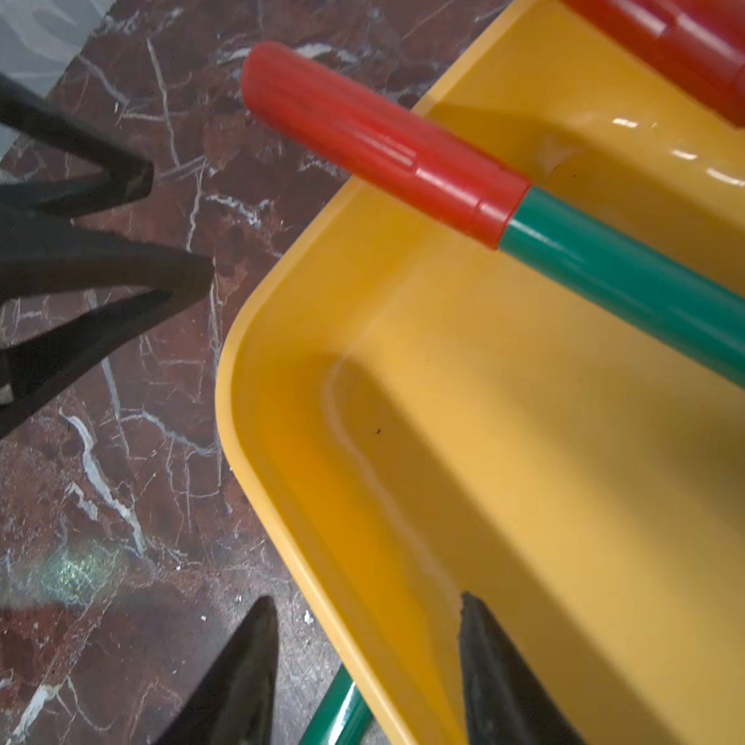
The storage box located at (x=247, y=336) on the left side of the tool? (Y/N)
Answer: Y.
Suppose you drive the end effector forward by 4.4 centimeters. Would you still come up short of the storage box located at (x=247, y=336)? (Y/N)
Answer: Y.
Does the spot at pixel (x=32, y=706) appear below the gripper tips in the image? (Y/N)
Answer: Y.
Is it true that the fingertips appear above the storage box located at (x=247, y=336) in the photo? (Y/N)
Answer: N.
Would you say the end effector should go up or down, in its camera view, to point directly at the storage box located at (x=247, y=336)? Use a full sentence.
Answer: The gripper, to aim squarely at the storage box located at (x=247, y=336), must move in the image up.
